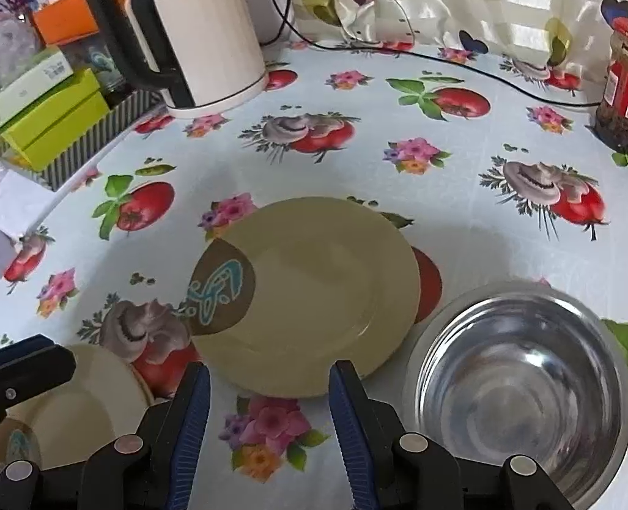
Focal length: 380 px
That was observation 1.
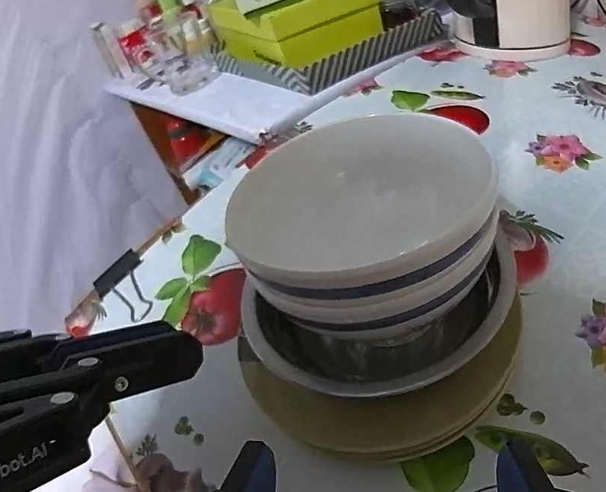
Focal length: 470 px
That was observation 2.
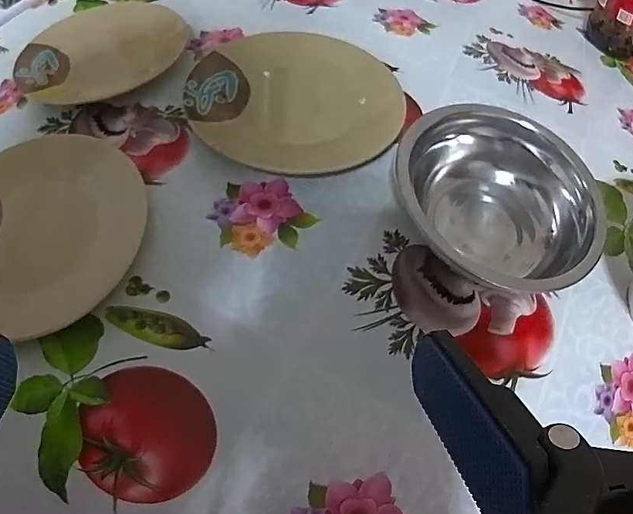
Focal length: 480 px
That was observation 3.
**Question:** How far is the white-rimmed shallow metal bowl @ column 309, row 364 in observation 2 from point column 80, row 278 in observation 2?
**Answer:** About 111.6 cm.

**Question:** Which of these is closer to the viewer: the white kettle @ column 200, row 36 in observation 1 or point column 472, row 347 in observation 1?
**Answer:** Point column 472, row 347 in observation 1.

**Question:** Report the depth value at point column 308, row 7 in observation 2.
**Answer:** About 50.8 cm.

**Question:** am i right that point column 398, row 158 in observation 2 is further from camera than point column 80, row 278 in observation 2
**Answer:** No.

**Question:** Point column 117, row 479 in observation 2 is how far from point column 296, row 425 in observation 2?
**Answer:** About 39.2 cm.

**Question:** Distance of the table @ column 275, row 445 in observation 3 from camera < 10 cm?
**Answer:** No.

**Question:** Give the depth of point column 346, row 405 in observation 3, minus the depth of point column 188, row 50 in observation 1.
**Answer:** -14.9 cm.

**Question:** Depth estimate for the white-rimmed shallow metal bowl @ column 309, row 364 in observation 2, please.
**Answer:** About 19.7 cm.

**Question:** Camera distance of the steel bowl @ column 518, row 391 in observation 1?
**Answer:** About 18.4 cm.

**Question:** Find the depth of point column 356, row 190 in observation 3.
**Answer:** About 28.2 cm.

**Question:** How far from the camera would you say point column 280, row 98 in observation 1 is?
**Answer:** About 42.4 cm.

